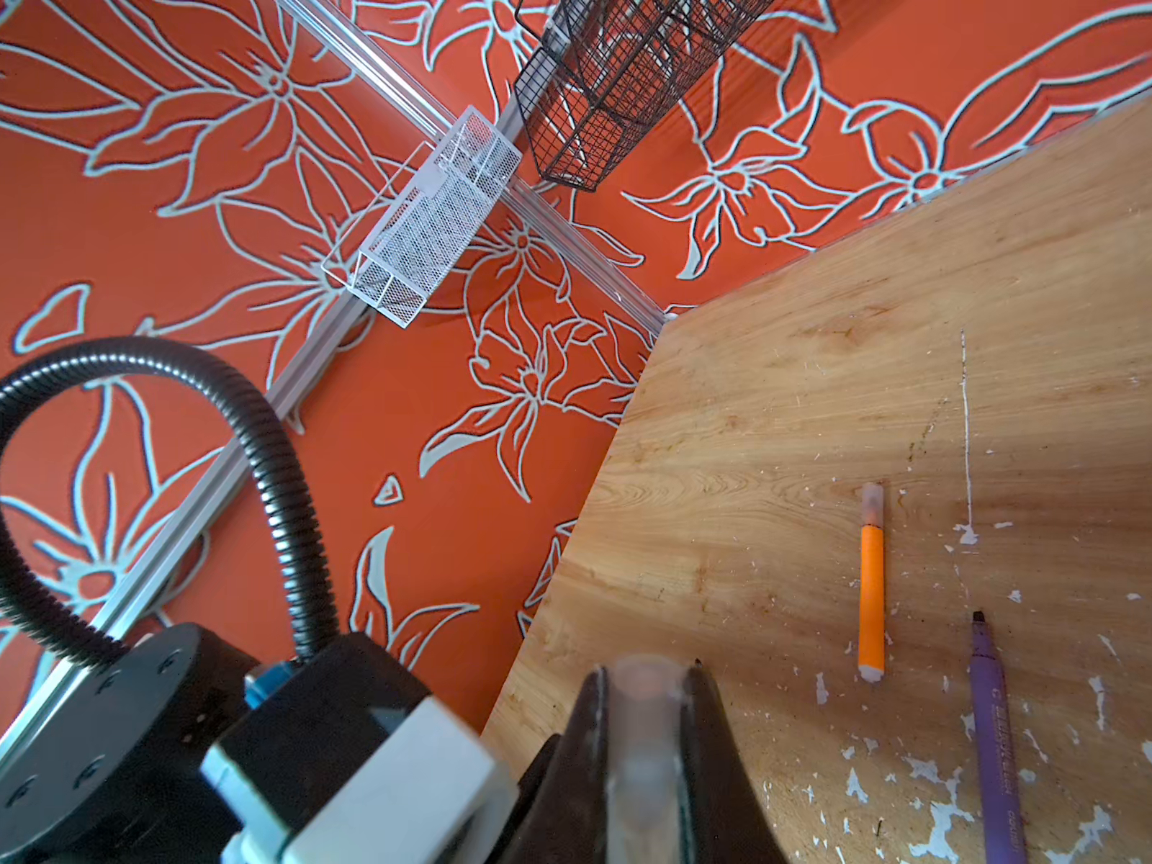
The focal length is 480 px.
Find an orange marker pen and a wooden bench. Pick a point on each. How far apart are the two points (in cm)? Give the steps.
Orange marker pen: pixel (872, 592), depth ≈ 33.5 cm
Wooden bench: pixel (1091, 300), depth ≈ 33.6 cm
Difference in the image plane ≈ 24.4 cm
Depth difference = 33.6 - 33.5 = 0.1 cm
Total distance = √(difference in the image plane² + depth difference²) = √(24.4² + 0.1²) = 24.4 cm
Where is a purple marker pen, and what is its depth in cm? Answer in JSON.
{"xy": [994, 732], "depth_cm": 24.8}
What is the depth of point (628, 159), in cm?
68.9
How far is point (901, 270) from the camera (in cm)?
49.9
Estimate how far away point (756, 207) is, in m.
0.66
